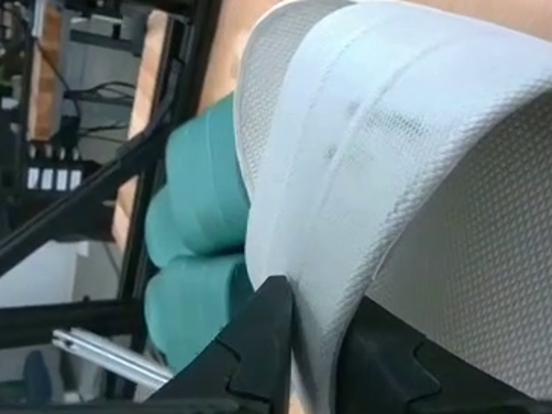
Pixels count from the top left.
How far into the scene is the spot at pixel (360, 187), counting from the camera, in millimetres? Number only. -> 87
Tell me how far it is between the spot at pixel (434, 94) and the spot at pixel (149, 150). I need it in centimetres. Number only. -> 41.6
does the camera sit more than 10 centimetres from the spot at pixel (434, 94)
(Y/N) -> N.
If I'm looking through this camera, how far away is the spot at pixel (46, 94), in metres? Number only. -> 1.375
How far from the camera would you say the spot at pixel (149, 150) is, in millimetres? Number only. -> 470
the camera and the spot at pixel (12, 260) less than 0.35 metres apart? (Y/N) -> N.
